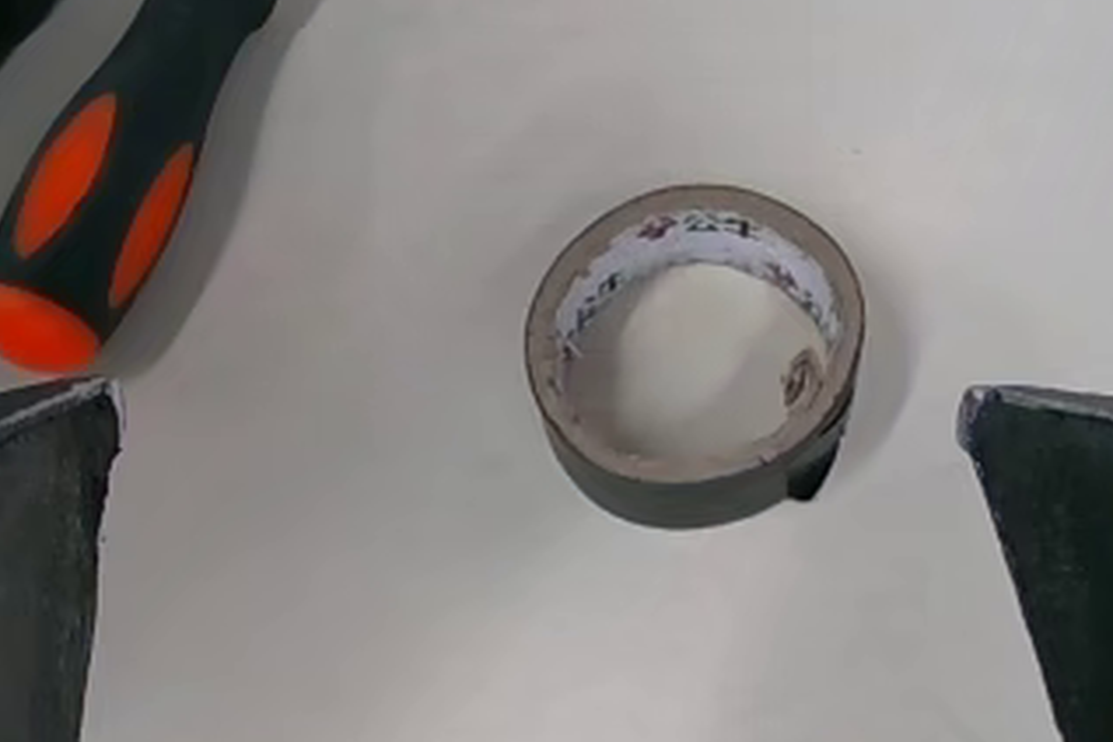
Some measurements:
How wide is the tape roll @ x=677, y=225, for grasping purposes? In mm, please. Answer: About 48 mm
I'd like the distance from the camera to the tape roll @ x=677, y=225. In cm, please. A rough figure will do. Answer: About 22 cm
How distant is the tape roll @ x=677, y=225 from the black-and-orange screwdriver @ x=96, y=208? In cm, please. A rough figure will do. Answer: About 9 cm
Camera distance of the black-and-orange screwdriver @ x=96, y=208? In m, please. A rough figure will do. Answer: About 0.23 m
